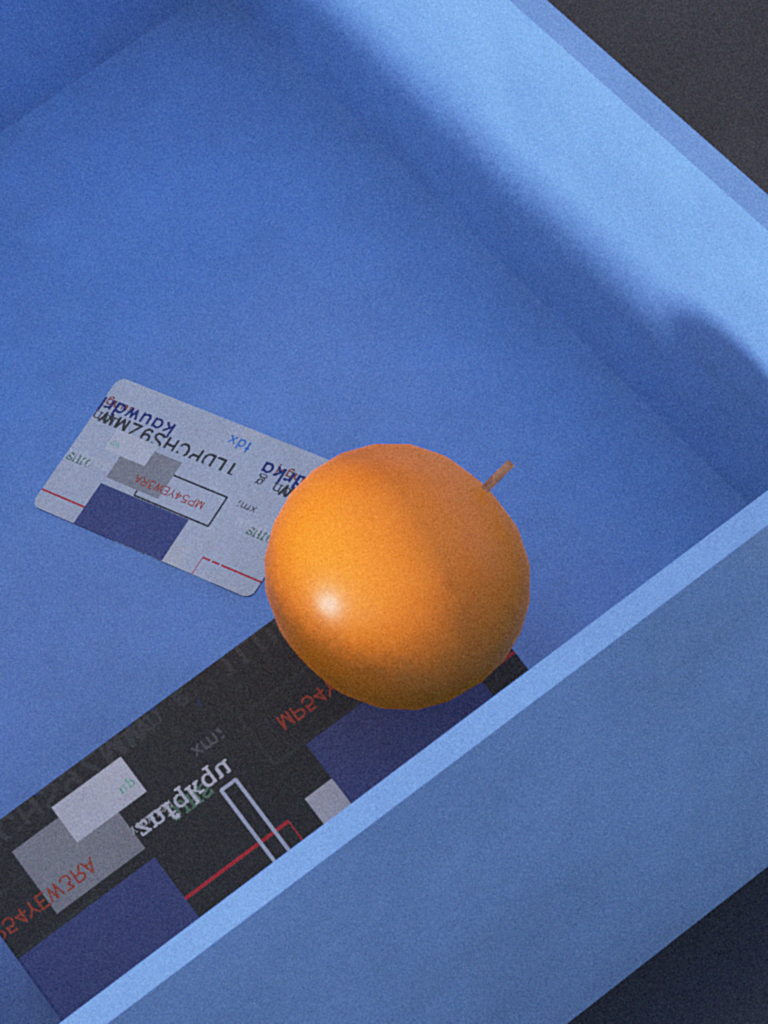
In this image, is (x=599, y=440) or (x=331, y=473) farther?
(x=599, y=440)

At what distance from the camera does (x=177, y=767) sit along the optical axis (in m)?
0.747

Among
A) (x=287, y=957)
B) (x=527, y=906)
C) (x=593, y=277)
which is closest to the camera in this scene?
(x=287, y=957)

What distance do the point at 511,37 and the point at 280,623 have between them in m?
0.174

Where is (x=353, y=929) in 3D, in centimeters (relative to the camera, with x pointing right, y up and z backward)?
(-0.7, -9.8, -63.7)

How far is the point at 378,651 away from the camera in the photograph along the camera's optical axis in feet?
2.279

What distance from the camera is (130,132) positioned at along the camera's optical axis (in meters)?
0.953

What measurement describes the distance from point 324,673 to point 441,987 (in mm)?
87

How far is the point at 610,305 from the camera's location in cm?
81.9

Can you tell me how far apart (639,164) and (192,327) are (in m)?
0.228

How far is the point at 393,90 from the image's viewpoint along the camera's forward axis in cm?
87.3

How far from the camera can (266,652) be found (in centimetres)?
75.6

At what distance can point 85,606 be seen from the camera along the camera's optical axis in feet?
2.800

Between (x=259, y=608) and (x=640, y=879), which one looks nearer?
(x=640, y=879)

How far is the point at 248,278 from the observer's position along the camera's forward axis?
0.908 m

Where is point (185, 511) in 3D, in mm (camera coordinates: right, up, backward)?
(-63, 0, -864)

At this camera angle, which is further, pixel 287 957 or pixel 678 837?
pixel 678 837

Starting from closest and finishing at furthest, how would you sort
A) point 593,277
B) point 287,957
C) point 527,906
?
point 287,957
point 527,906
point 593,277

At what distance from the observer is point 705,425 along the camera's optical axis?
81.3 centimetres

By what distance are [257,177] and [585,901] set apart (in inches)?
12.84

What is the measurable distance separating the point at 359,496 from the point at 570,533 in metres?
0.149

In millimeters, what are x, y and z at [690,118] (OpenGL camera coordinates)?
(103, 132, -910)

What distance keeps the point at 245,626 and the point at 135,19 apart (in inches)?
9.93
